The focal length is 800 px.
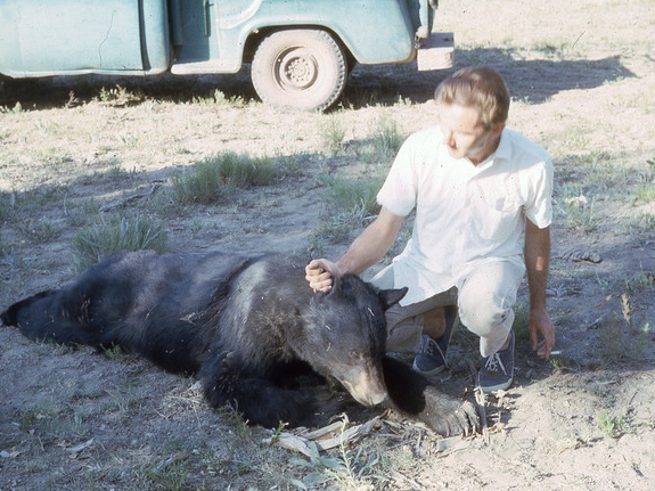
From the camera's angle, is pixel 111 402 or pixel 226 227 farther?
pixel 226 227

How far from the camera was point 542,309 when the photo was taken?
3.93 m

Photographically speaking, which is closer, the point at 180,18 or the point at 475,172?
the point at 475,172

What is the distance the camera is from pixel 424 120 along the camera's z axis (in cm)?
920

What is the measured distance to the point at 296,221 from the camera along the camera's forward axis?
6.30 m

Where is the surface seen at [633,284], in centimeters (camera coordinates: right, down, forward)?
(185, 23, 492)

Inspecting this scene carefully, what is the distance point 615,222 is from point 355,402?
9.96 ft

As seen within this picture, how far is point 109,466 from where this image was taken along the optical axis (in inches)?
132

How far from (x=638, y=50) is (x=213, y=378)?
34.9ft

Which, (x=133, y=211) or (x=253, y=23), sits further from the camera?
(x=253, y=23)

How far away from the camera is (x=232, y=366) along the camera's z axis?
3768 millimetres

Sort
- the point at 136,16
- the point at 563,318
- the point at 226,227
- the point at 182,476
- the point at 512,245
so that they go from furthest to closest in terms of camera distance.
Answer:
the point at 136,16
the point at 226,227
the point at 563,318
the point at 512,245
the point at 182,476

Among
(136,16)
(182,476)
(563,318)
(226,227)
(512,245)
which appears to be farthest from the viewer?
(136,16)

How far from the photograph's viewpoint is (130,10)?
923cm

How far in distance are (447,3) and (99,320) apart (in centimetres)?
1427

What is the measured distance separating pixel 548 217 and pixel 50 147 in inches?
247

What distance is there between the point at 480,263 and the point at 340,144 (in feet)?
15.1

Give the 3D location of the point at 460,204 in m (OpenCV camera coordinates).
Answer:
(0.62, -0.19, 3.74)

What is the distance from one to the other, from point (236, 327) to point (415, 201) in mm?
1053

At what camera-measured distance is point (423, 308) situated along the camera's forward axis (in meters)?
4.07

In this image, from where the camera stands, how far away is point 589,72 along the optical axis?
37.1ft

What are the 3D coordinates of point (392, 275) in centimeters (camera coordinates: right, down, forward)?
(33, 15, 412)

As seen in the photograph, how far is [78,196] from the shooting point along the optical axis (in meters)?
7.14
